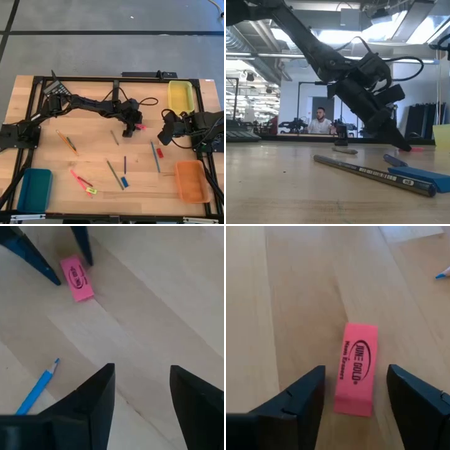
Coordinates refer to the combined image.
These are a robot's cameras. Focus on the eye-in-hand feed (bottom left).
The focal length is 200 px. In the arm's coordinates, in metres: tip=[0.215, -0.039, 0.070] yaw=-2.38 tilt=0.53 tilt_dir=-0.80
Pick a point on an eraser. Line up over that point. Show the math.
Eraser: at (76, 279)
Going straight down, the gripper lands at: (136, 371)
Offset right in the picture ≈ -0.059 m
Offset up in the picture ≈ 0.089 m
Picture right, in the arm's axes = (cos(yaw), sin(yaw)) = (cos(-2.38), sin(-2.38)) = (-0.724, -0.690)
Picture up, in the arm's axes = (-sin(yaw), cos(yaw)) = (0.690, -0.724)
Move = offset right × picture right + offset up × picture up = -0.059 × (-0.724, -0.690) + 0.089 × (0.690, -0.724) = (0.104, -0.024) m
New position = tip + move = (0.215, -0.039) + (0.104, -0.024) = (0.319, -0.063) m
Distance to move = √(0.104² + (-0.024)²) = 0.107 m
Lined up already (within 0.02 m)? 0.107 ≥ 0.02, so no
